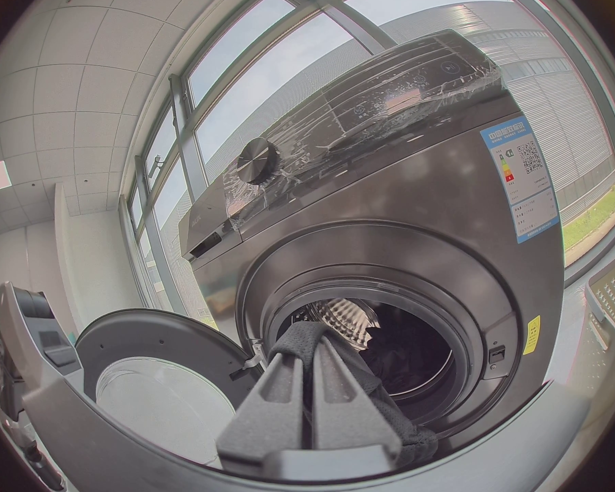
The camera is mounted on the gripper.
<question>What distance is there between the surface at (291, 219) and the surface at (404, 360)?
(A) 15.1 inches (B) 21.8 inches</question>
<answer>A</answer>
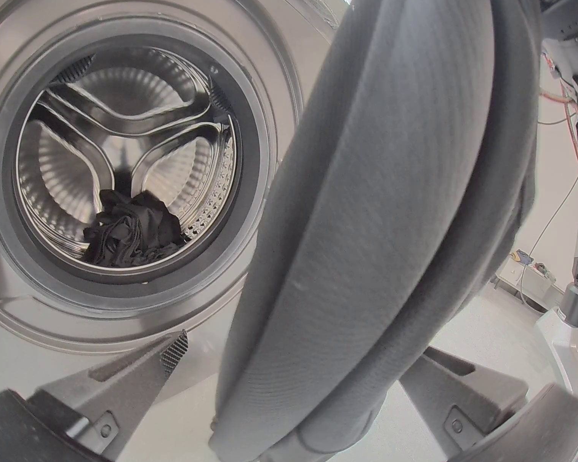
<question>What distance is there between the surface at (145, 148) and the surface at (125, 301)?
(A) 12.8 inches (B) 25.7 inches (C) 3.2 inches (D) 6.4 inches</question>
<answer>A</answer>
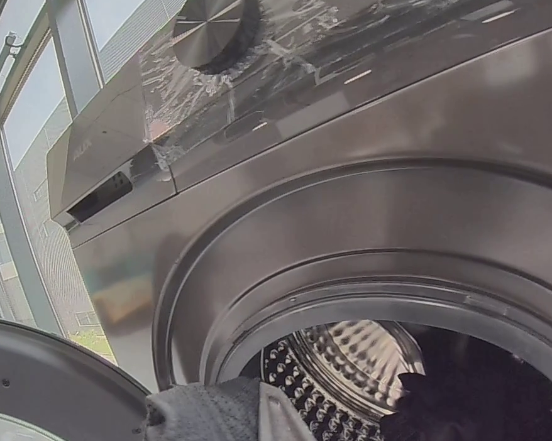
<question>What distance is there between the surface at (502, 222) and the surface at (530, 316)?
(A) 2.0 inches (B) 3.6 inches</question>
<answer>A</answer>
